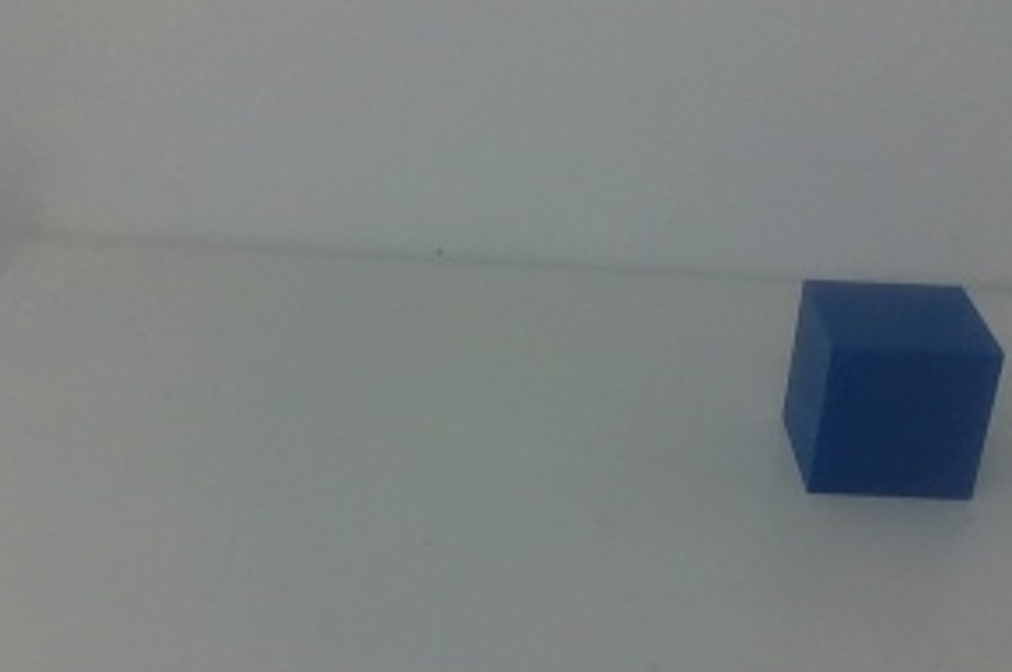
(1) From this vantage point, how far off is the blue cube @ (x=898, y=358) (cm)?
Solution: 46 cm.
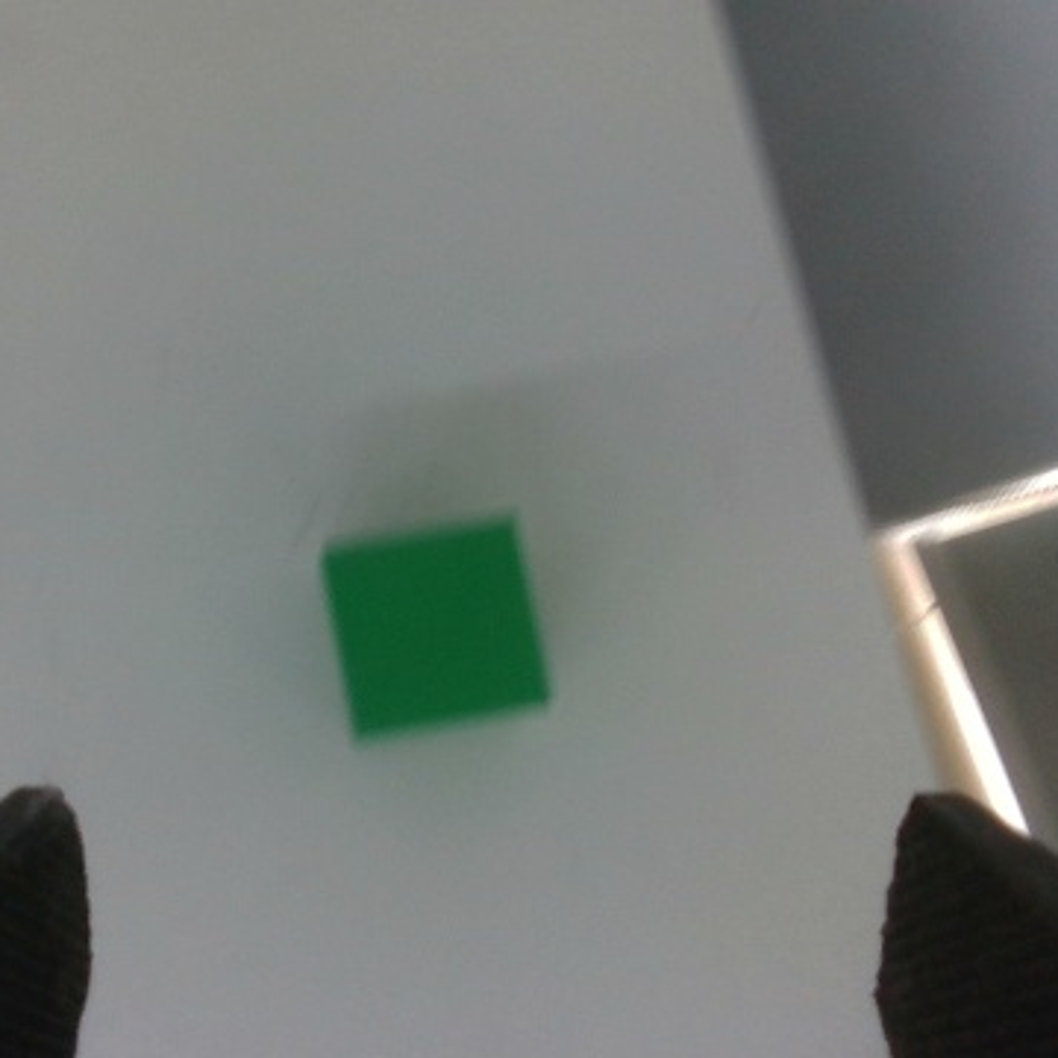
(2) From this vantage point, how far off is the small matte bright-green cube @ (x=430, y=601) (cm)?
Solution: 32 cm.
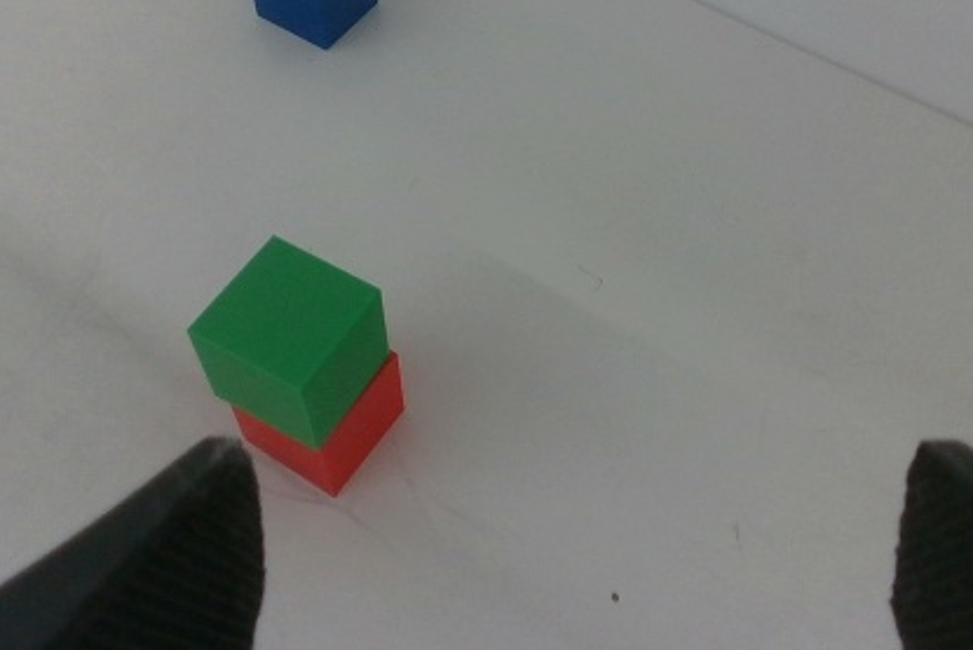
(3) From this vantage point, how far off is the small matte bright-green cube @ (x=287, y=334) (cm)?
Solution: 39 cm.
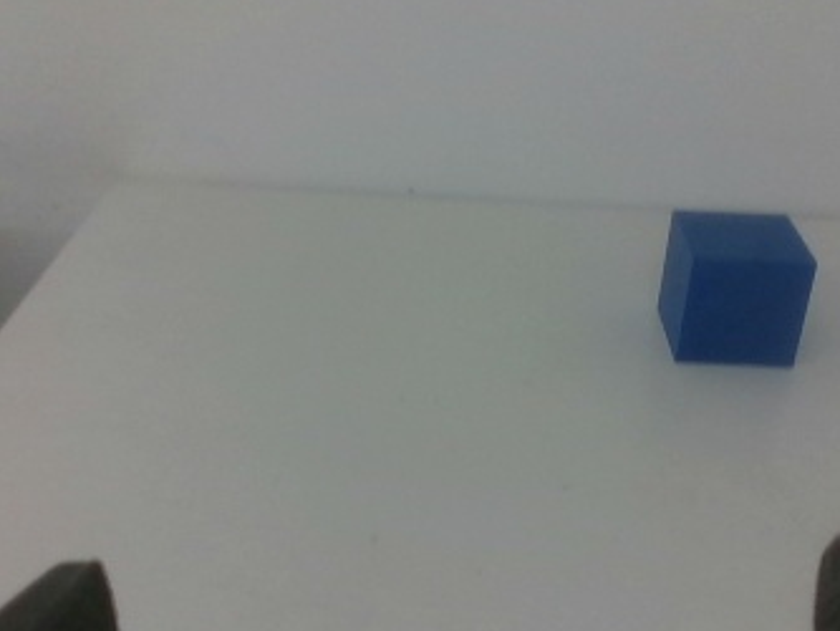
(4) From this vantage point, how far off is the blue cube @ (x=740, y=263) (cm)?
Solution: 46 cm.
